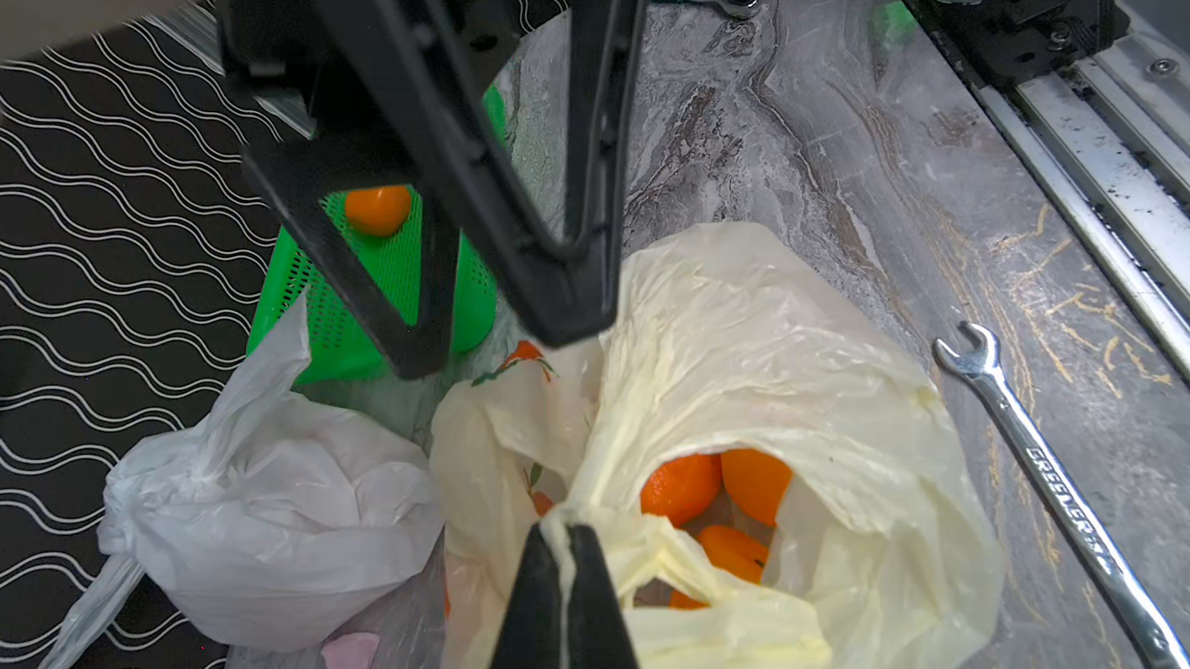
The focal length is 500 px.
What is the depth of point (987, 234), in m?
0.30
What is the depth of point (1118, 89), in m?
0.30
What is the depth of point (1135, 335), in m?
0.25
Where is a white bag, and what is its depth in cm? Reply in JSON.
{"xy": [274, 512], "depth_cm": 30.8}
